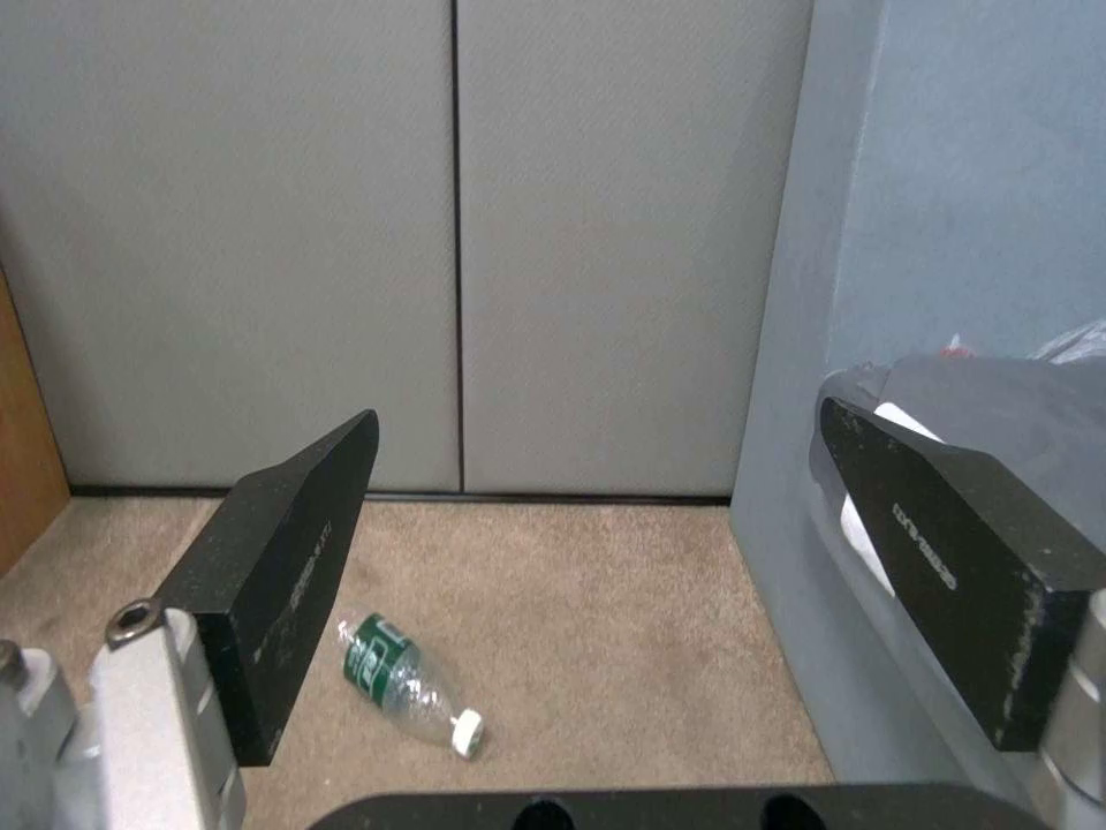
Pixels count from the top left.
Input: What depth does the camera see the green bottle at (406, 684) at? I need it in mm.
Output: Close to 554 mm.
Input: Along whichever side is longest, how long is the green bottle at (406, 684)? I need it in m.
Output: Best guess, 0.205 m.
